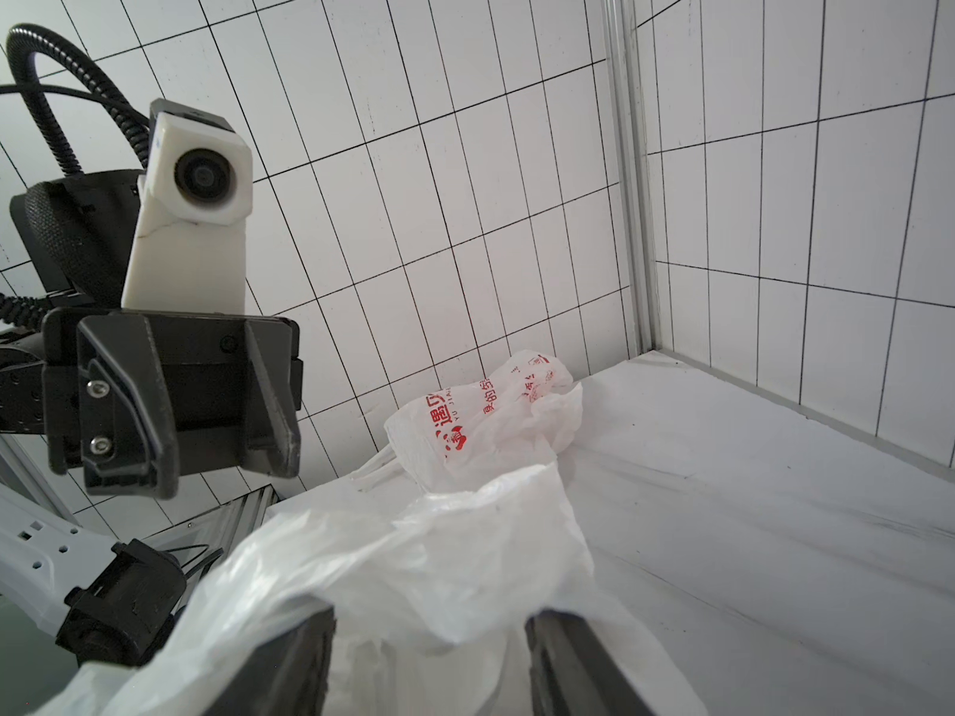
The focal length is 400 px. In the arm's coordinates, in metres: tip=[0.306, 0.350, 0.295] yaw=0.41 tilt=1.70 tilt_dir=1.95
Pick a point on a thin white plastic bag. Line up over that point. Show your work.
Thin white plastic bag: at (474, 431)
Where the gripper would land: (430, 586)
Error right in the image ≈ 0.008 m
Error up in the image ≈ 0.391 m
Image right, in the arm's axes = (cos(yaw), sin(yaw)) = (cos(0.41), sin(0.41)) = (0.917, 0.399)
Image up, in the arm's axes = (-sin(yaw), cos(yaw)) = (-0.399, 0.917)
Move = error right × image right + error up × image up = 0.008 × (0.917, 0.399) + 0.391 × (-0.399, 0.917) = (-0.149, 0.362) m
Target = tip + move = (0.306, 0.350) + (-0.149, 0.362) = (0.157, 0.712) m
Length of the move = √((-0.149)² + 0.362²) = 0.391 m
Lined up already (within 0.02 m)? 0.391 ≥ 0.02, so no
